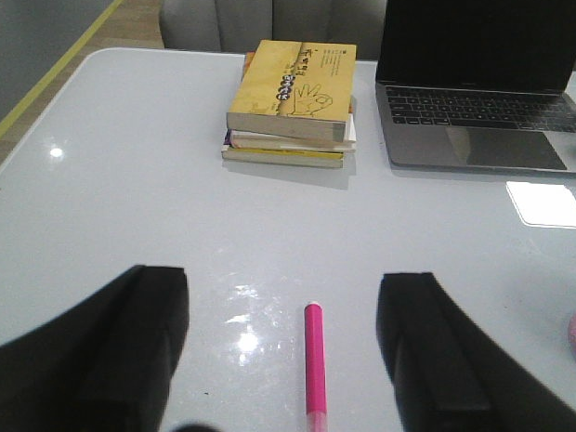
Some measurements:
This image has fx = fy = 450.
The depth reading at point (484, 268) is 46.7 centimetres.
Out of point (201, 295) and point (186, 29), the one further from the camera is point (186, 29).
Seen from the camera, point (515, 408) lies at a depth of 6.8 centimetres.
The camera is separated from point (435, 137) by 61.4 centimetres.
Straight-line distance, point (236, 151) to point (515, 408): 51.8 centimetres.
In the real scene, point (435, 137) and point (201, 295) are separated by 38.2 centimetres, point to point.
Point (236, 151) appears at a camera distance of 56.6 centimetres.
